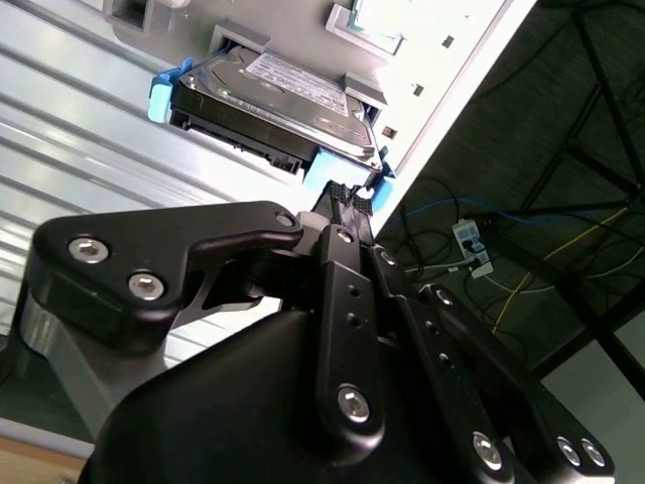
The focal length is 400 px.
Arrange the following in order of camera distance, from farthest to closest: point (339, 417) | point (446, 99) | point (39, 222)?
point (39, 222) > point (446, 99) > point (339, 417)

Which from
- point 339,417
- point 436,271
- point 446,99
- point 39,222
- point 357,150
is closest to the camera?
point 339,417

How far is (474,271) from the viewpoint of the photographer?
1.354 meters

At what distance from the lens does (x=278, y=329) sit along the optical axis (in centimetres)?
8.2

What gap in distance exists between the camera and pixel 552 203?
122.3 centimetres

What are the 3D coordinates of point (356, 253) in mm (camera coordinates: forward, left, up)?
(127, -11, -4)

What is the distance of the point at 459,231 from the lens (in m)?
1.284

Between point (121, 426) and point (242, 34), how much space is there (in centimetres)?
26.3

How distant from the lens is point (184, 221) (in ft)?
0.303

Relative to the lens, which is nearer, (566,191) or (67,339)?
(67,339)

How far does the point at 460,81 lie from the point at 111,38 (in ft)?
0.880

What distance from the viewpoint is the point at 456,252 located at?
1.339 meters

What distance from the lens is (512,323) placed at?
58.28 inches

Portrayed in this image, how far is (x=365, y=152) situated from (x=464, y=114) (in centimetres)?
103.6

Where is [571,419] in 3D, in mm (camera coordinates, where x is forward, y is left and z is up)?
(91, -58, -42)

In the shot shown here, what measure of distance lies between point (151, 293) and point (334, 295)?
38 mm

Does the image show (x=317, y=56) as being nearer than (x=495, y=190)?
Yes

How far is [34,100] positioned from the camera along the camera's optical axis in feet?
1.058

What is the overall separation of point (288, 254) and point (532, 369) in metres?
1.808

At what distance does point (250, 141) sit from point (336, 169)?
0.041 meters

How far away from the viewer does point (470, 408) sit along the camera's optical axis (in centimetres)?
7.5

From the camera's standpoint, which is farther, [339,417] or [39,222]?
[39,222]

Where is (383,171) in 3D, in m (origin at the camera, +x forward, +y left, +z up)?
(0.188, -0.029, 0.032)
